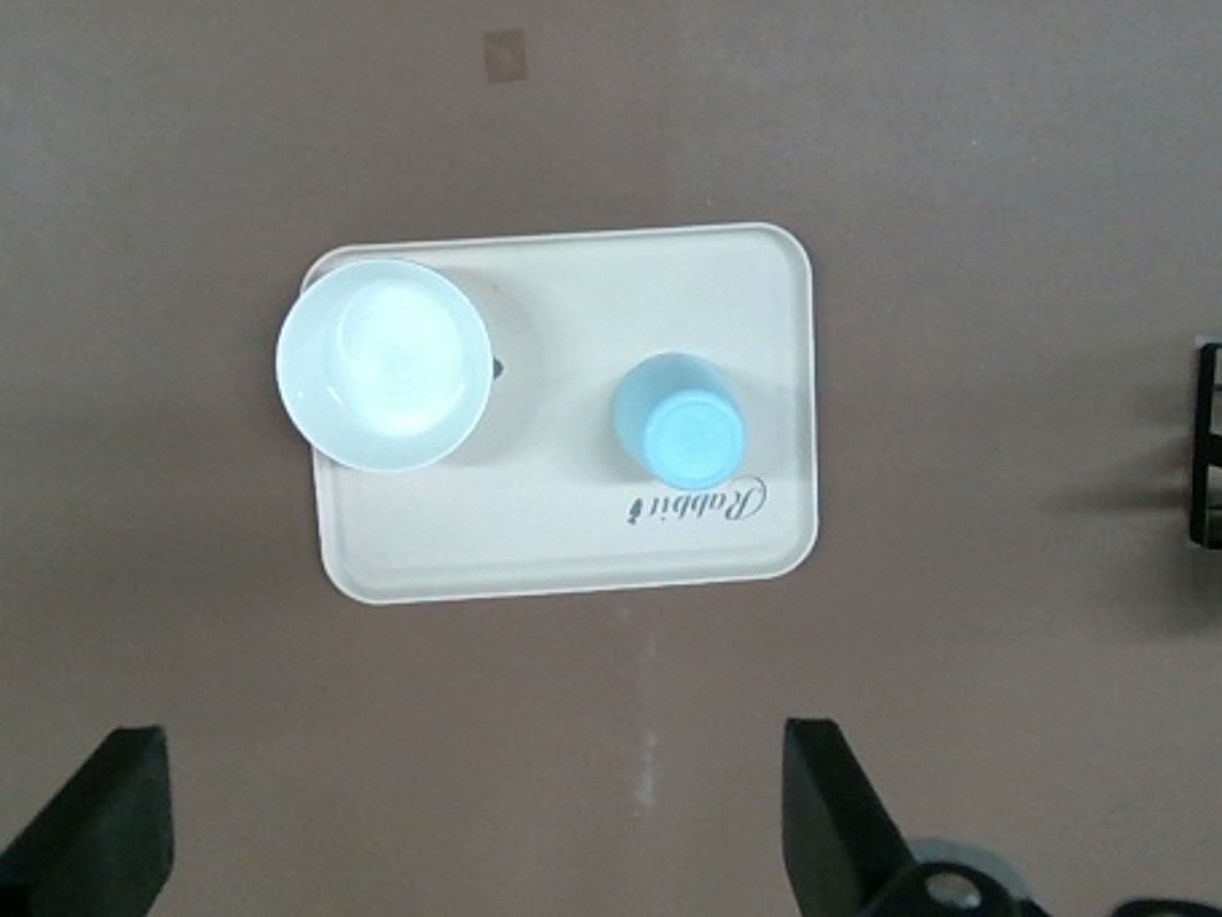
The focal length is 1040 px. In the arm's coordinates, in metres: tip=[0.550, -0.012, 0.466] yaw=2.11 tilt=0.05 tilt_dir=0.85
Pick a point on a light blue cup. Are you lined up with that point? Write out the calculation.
Light blue cup: pixel (676, 427)
Spot straight below the gripper: (518, 346)
Error right in the image ≈ 0.084 m
Error up in the image ≈ -0.033 m
Image right, in the arm's axes = (cos(yaw), sin(yaw)) = (cos(2.11), sin(2.11)) = (-0.513, 0.858)
Image up, in the arm's axes = (-sin(yaw), cos(yaw)) = (-0.858, -0.513)
Move = error right × image right + error up × image up = 0.084 × (-0.513, 0.858) + (-0.033) × (-0.858, -0.513) = (-0.015, 0.089) m
Goal = tip + move = (0.550, -0.012) + (-0.015, 0.089) = (0.535, 0.077) m
Distance to move = √((-0.015)² + 0.089²) = 0.090 m
Lined up (within 0.02 m)? 0.090 ≥ 0.02, so no
